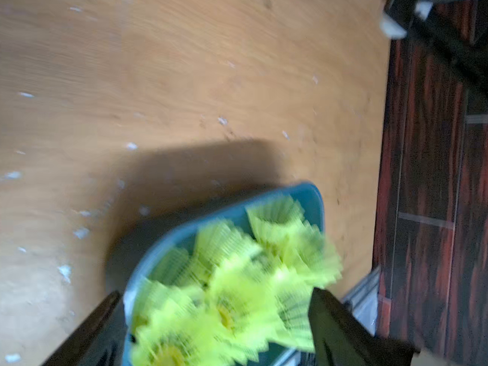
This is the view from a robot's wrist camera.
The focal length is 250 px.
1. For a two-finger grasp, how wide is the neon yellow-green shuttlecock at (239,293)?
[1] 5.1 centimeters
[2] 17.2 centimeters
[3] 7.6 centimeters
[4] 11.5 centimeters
[1] 5.1 centimeters
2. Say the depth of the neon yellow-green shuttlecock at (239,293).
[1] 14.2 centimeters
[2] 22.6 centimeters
[2] 22.6 centimeters
